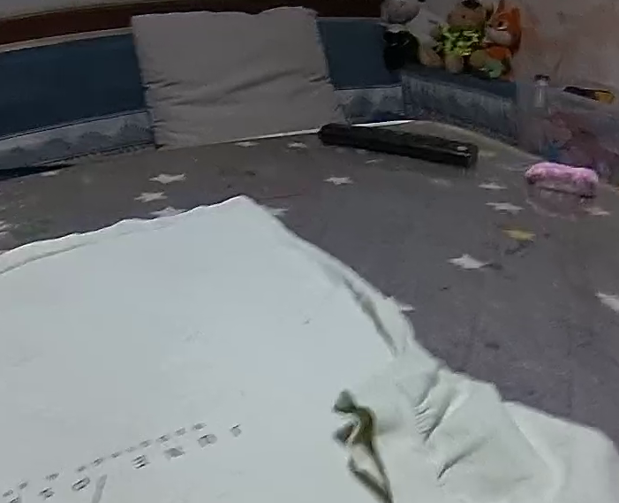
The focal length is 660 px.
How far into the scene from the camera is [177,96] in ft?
5.961

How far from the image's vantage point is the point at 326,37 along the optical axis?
2095mm

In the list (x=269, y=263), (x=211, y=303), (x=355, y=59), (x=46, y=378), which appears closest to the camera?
(x=46, y=378)

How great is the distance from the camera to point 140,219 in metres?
0.454

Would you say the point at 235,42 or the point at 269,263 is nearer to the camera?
the point at 269,263

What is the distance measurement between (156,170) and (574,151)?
1.261 m

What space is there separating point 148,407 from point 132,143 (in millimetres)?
1733

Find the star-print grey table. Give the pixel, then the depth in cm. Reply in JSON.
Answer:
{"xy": [615, 281], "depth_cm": 39.6}

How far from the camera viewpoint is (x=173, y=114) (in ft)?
5.984

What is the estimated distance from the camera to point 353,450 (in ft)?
0.785

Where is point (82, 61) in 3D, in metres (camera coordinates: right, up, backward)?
(-0.633, 0.566, -1.772)

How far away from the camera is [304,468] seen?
0.229 meters

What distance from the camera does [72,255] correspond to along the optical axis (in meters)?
0.404

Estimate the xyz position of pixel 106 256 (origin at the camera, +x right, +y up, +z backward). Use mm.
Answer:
(-128, -2, -403)

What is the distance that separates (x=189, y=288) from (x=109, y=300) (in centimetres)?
4.5

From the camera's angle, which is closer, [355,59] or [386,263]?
[386,263]

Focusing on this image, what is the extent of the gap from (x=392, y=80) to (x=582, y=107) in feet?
2.827

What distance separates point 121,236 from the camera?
0.430 m
